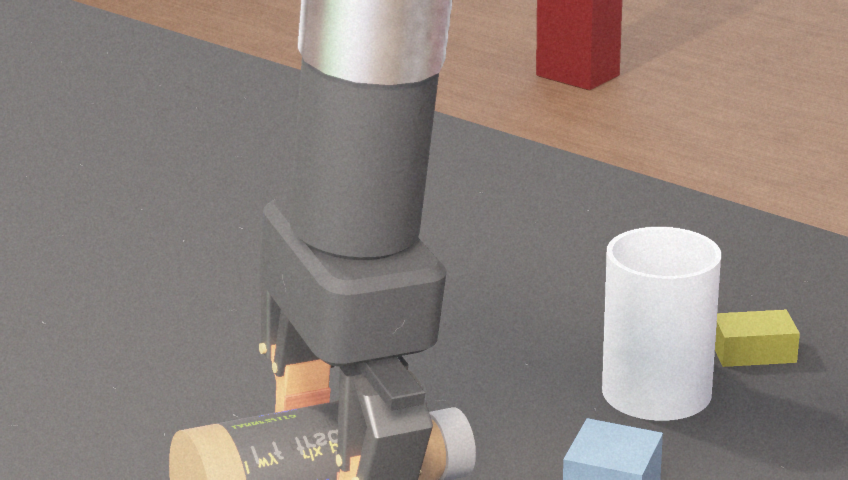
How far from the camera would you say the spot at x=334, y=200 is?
619 mm
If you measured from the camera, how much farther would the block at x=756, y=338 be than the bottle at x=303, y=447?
362 mm
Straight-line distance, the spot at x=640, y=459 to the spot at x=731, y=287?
282 mm
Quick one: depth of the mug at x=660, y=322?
965 mm
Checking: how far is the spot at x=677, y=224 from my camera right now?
1224 mm
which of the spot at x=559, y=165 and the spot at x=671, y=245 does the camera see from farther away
the spot at x=559, y=165
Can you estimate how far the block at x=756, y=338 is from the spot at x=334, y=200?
487 mm
